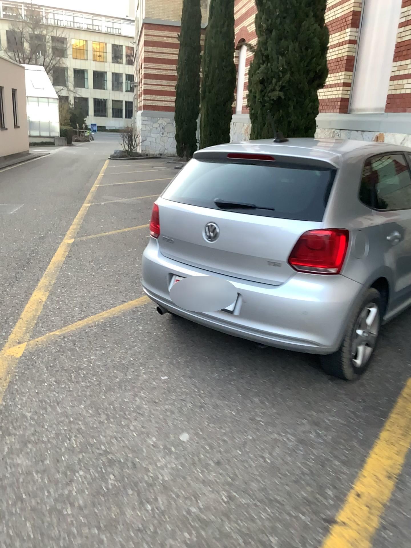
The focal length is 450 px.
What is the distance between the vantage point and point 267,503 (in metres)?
1.89

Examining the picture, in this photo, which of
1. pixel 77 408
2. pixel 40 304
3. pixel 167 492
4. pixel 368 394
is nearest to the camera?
pixel 167 492

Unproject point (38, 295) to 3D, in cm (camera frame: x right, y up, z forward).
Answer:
(-143, -24, 393)

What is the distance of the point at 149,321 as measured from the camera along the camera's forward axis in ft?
12.0

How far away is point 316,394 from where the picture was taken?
2744 millimetres

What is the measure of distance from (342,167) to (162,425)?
170cm

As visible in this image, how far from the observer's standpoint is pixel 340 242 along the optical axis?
238 centimetres

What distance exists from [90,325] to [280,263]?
170 cm

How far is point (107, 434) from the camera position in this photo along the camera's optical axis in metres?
2.30

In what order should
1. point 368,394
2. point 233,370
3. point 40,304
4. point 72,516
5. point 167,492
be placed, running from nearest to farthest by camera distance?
point 72,516, point 167,492, point 368,394, point 233,370, point 40,304

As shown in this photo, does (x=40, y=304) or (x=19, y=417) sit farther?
(x=40, y=304)

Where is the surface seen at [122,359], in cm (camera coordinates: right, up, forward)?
(-56, -62, 307)

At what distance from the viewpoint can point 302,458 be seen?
7.11 feet

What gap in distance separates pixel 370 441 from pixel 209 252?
4.42 feet

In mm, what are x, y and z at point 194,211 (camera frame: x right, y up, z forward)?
(-59, 338, 2740)

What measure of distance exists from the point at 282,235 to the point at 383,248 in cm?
63

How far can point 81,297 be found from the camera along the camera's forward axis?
404 cm

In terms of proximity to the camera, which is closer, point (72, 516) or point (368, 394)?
point (72, 516)

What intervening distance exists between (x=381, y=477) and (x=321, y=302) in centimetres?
86

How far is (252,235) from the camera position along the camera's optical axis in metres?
2.55

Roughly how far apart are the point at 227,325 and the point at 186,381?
47cm

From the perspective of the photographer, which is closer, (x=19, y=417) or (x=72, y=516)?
(x=72, y=516)

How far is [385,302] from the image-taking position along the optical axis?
3.03 meters
